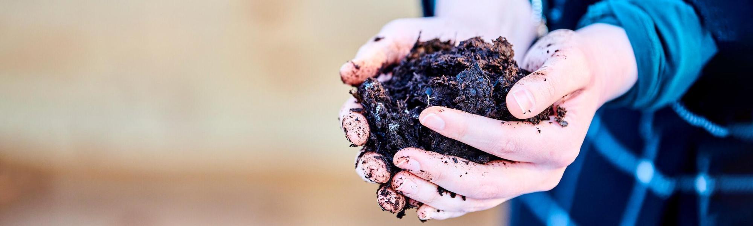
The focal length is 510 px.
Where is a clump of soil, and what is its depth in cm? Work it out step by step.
Pixel: (441, 86)
Opposite edges: (351, 109), (528, 71)
Apparent span = √((528 − 351)² + (109 − 71)²) = 181 px
Physical span ≈ 10.5 cm
Depth = focal length × physical span ÷ apparent span = 510 × 10.5 ÷ 181 = 29.6 cm
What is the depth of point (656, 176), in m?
0.364
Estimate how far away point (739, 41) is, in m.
0.293
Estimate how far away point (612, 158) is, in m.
0.394
